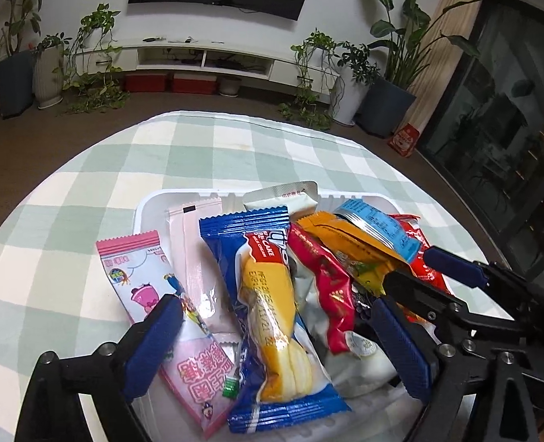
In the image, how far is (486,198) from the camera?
1972 mm

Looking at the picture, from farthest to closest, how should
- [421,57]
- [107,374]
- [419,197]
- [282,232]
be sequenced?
[421,57]
[419,197]
[282,232]
[107,374]

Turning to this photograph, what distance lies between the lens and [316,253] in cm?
17.1

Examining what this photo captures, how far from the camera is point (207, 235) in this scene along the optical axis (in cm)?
16.1

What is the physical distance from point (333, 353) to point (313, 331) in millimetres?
22

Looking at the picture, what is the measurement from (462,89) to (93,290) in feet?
11.408

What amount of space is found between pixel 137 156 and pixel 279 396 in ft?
0.984

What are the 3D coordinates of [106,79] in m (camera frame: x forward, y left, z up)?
(1.380, 1.316, 1.136)

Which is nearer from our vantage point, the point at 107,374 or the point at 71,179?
the point at 107,374

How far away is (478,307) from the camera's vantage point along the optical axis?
9.99 inches

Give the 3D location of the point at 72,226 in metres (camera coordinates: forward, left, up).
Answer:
(0.184, 0.196, -0.003)

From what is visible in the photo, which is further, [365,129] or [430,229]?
[365,129]

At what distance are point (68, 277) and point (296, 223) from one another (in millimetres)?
201

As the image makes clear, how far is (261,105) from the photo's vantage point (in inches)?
77.30

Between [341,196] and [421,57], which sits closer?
[341,196]

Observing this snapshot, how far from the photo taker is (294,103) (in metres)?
2.044

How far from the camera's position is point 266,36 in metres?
1.748

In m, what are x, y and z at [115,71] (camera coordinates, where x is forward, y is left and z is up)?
(1.332, 1.192, 1.149)

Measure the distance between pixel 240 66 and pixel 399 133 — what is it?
1.664 metres

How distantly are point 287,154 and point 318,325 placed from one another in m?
0.277

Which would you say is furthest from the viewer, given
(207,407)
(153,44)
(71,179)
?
(153,44)

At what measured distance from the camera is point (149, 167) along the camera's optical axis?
268 mm

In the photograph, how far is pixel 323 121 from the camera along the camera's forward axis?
1.990 m
